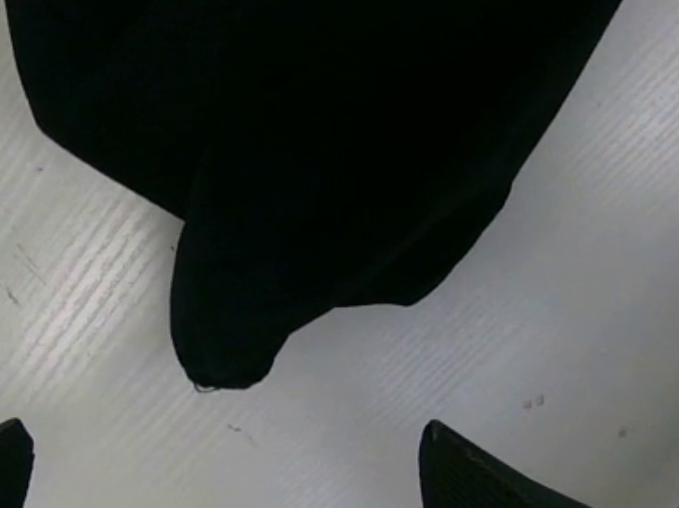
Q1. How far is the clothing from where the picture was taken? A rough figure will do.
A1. 23 cm

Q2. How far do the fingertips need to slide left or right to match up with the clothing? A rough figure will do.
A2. right 3 cm

